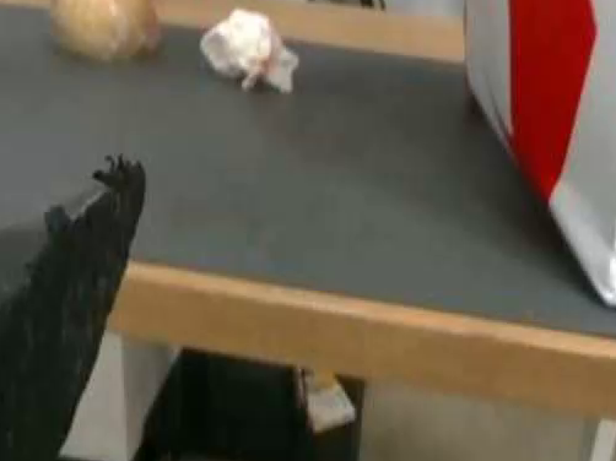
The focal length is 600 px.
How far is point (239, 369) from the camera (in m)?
1.386
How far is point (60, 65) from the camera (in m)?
0.476
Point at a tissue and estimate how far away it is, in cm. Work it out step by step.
Location: (248, 47)
Edges: (228, 77), (280, 35)
Apparent size = √((280 - 228)² + (77 - 35)²) = 67 px
Real size ≈ 5.0 cm
Depth = focal length × real size / apparent size = 600 × 5.0 / 67 = 44.8 cm
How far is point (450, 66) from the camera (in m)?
0.572
